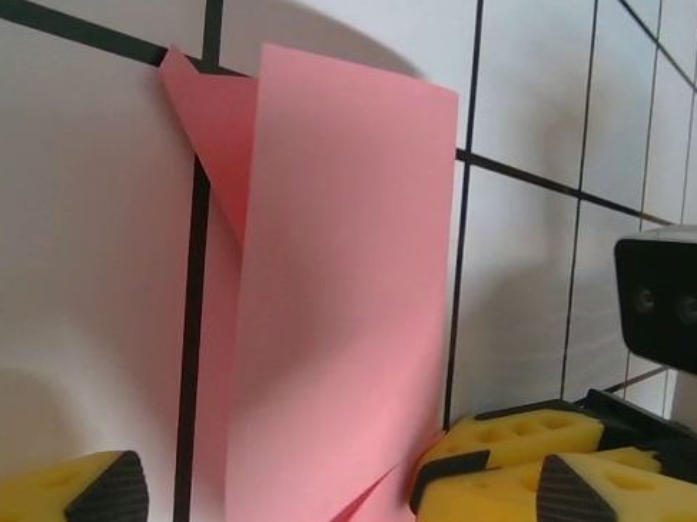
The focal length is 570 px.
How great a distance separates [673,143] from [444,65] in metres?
0.277

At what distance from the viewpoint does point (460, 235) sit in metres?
0.186

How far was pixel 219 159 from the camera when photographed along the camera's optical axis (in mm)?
112

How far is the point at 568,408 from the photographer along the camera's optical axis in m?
0.192

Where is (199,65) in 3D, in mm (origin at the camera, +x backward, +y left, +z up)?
(-110, 29, 38)

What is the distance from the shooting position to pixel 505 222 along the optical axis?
0.209 meters

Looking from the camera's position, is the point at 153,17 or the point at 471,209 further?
the point at 471,209

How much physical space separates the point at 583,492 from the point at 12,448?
8.7 centimetres

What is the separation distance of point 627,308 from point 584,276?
0.262 feet

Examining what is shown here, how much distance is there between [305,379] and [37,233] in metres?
0.065

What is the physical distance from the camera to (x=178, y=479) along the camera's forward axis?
0.112m

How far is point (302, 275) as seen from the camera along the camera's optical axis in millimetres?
125

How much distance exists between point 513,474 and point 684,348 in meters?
0.070

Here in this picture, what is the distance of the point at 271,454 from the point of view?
126 millimetres

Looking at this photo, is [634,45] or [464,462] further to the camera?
[634,45]

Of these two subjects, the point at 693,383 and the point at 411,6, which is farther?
the point at 693,383

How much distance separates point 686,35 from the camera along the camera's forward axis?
381 mm

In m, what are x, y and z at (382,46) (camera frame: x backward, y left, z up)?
(-0.150, -0.009, 0.057)

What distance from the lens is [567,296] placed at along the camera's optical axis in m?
0.259

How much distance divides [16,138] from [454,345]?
0.141m

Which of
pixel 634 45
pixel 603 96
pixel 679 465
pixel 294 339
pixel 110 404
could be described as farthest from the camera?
pixel 634 45

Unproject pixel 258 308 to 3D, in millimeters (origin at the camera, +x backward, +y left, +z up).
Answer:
(-118, 19, -10)

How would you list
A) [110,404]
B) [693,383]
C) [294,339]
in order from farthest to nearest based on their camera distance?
[693,383]
[294,339]
[110,404]
